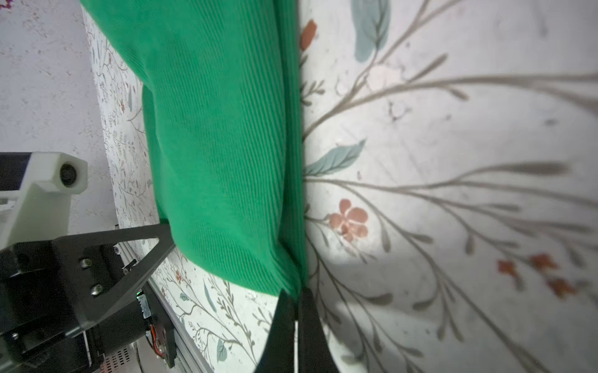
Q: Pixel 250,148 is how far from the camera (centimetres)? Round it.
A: 10
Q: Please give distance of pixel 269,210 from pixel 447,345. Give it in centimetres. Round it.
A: 7
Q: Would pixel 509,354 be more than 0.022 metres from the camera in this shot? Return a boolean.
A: true
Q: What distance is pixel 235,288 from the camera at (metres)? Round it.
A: 0.15
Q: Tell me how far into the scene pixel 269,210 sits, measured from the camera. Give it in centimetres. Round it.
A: 10
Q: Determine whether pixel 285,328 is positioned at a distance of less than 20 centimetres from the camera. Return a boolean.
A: true
